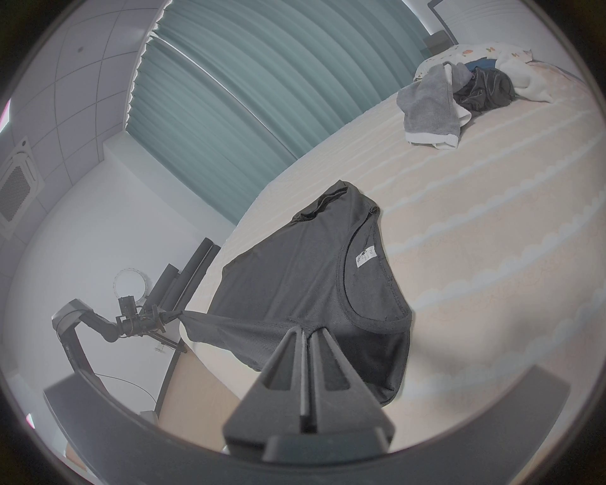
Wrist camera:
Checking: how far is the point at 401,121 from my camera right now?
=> Roughly 0.40 meters.
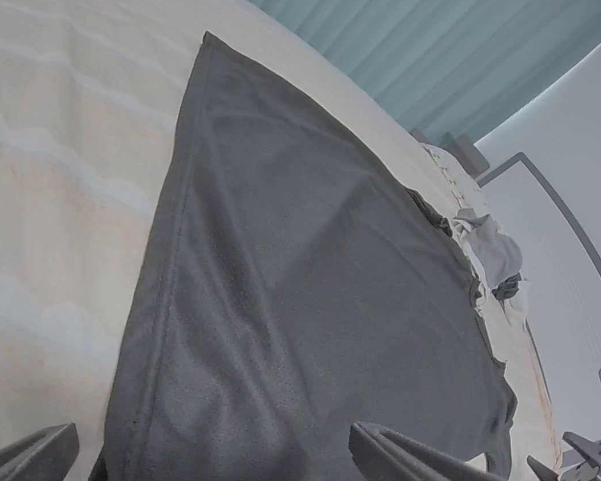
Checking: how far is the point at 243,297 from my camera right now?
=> Roughly 0.15 meters.
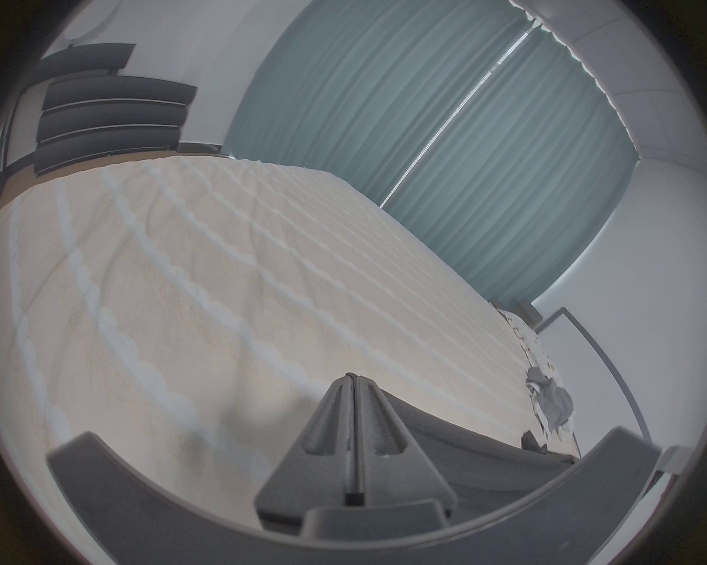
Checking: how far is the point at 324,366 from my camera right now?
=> Roughly 0.17 meters.
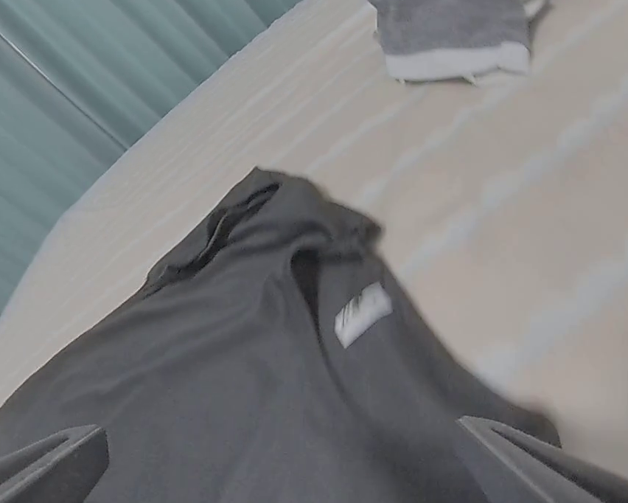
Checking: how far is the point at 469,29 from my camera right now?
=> Roughly 0.26 meters.
